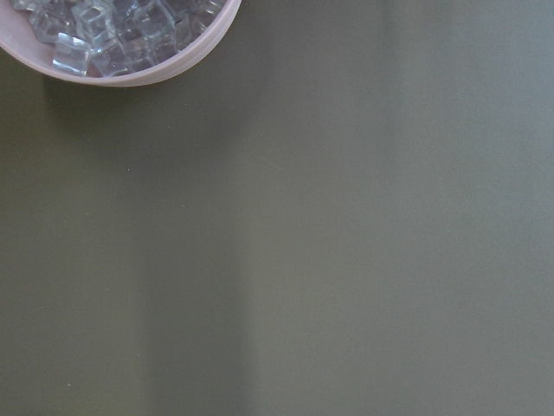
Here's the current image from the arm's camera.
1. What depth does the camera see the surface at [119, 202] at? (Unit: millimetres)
Around 355 millimetres
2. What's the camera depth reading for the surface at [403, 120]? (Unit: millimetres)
Around 341 millimetres
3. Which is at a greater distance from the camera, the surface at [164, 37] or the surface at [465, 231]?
The surface at [465, 231]
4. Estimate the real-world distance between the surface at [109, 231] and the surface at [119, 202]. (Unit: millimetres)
Around 28 millimetres
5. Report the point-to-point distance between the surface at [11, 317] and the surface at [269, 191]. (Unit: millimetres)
Around 262 millimetres
